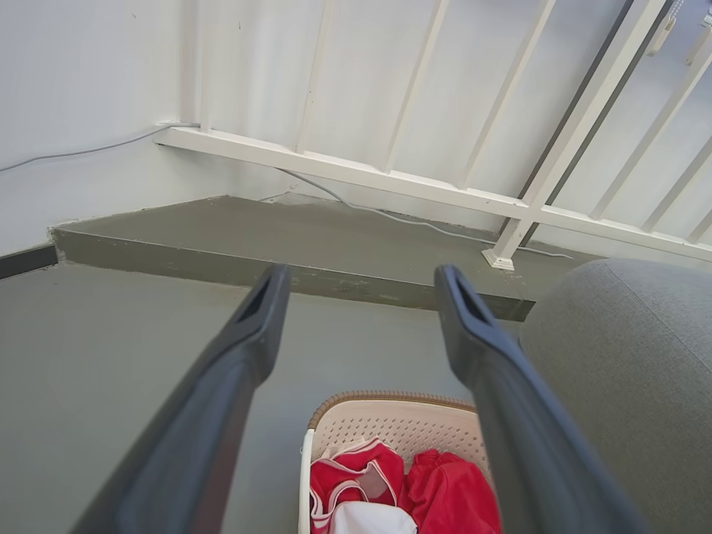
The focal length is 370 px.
Q: Give me the range from the camera to pixel (581, 374). In cm, please.
A: 55.7
Q: Which is at less depth: pixel (422, 331) or pixel (655, 255)?
A: pixel (422, 331)
Q: In this picture, how far from the camera is pixel (248, 37) (cm)?
A: 70.9
Q: Please tell me the depth of pixel (43, 320) as seen from the camera. In cm, please.
A: 57.3
Q: i need the depth for pixel (220, 173)
In cm, please.
A: 85.7
